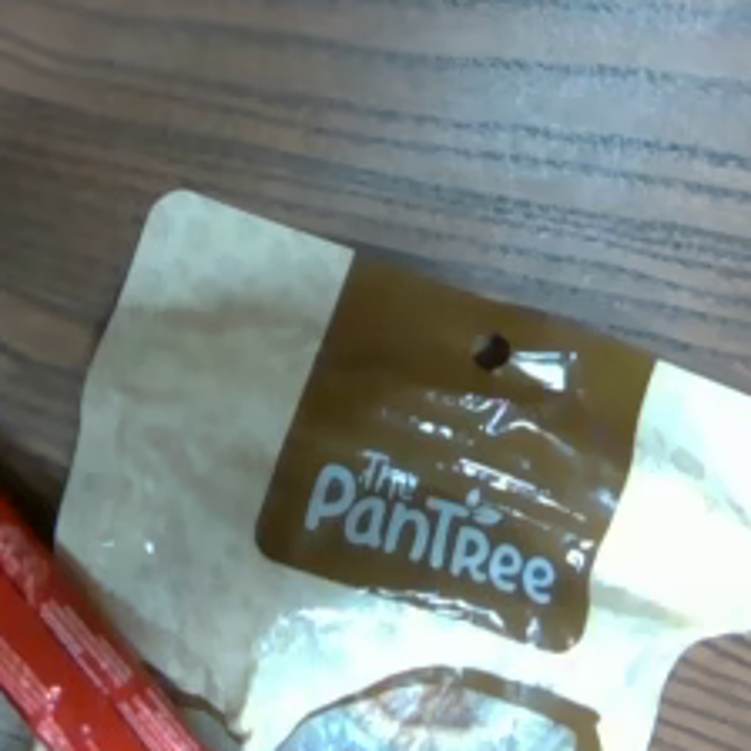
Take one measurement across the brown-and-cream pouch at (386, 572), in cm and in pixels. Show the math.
Actual size ≈ 13.4 cm
Opposite edges: (75, 466), (668, 669)
Apparent size = √((668 - 75)² + (669 - 466)²) = 627 px
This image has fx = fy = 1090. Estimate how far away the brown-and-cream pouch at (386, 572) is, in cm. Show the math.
Depth = focal length · actual size / apparent size = 1090 · 13.4 / 627 = 23.3 cm
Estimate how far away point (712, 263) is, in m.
0.24
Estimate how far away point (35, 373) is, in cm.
23.7
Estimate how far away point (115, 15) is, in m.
0.23
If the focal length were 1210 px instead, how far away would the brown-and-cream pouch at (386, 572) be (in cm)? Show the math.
Depth = focal length · actual size / apparent size = 1210 · 13.4 / 627 = 25.9 cm
